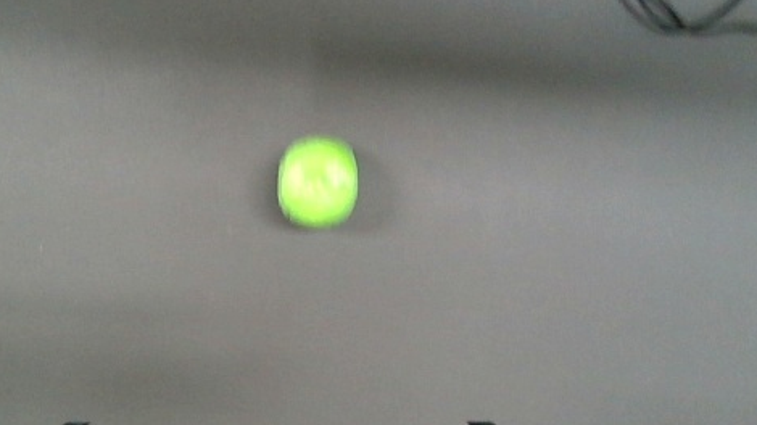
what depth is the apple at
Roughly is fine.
49 centimeters from the camera.
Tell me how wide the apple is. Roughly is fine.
6 centimeters
